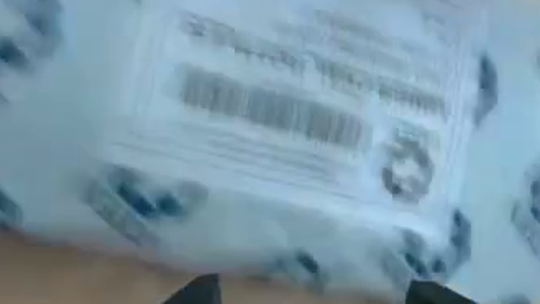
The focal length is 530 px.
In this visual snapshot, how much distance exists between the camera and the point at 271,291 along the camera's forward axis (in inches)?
8.08

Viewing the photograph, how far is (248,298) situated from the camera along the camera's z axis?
0.658ft

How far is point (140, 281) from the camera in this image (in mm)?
190

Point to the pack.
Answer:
(227, 119)

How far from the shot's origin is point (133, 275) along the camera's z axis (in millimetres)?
189

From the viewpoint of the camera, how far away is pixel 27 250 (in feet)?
0.579

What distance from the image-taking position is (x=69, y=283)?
0.590 ft

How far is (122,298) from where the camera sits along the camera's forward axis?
186 millimetres

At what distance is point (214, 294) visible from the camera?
95 millimetres
